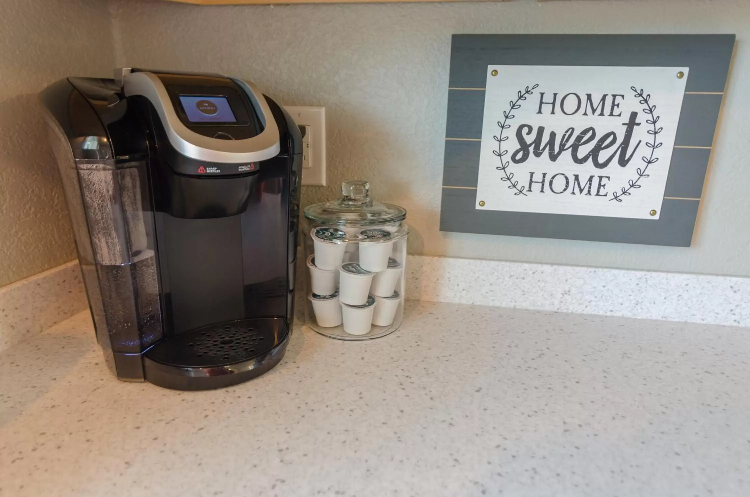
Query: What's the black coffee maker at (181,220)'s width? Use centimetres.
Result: 24.7 centimetres
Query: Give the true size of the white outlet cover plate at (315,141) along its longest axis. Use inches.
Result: 4.4 inches
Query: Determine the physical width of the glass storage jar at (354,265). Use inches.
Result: 5.0 inches
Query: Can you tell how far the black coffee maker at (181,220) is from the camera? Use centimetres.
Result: 71.7 centimetres
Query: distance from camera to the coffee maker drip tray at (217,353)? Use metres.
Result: 0.719 metres
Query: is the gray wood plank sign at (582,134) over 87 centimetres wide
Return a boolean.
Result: false
